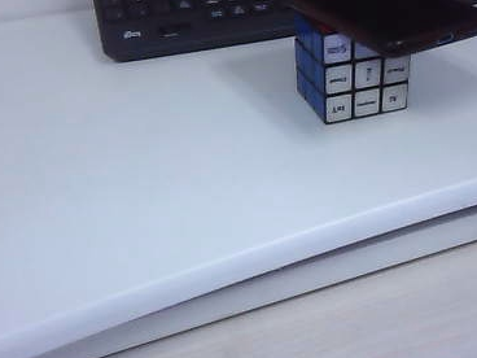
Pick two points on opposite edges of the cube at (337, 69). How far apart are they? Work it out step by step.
Real size ≈ 7.2 cm
Opposite edges: (297, 67), (408, 73)
Apparent size = √((408 − 297)² + (73 − 67)²) = 111 px
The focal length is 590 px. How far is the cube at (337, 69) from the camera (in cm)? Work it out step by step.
Depth = focal length × real size ÷ apparent size = 590 × 7.2 ÷ 111 = 38.3 cm
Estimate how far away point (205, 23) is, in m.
0.487
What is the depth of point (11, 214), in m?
0.313
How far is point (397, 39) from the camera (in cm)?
30.6
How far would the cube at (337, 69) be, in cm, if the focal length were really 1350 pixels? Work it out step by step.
Depth = focal length × real size ÷ apparent size = 1350 × 7.2 ÷ 111 = 87.6 cm
